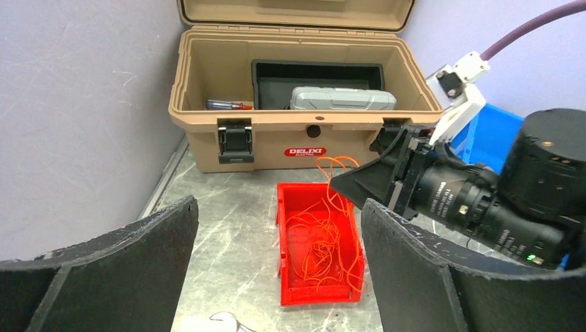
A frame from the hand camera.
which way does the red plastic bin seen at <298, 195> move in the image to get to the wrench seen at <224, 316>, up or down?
down
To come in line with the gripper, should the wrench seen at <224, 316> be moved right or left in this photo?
right
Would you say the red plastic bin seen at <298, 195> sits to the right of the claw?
yes
